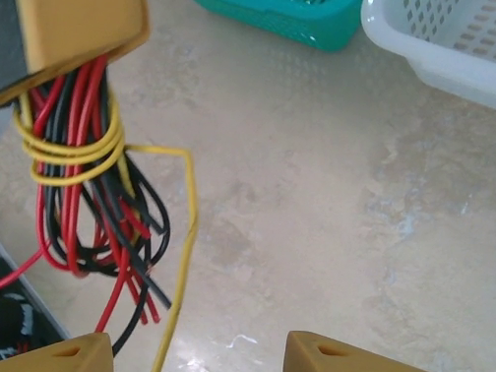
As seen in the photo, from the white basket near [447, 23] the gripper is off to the left.
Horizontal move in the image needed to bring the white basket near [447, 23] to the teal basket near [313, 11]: left.
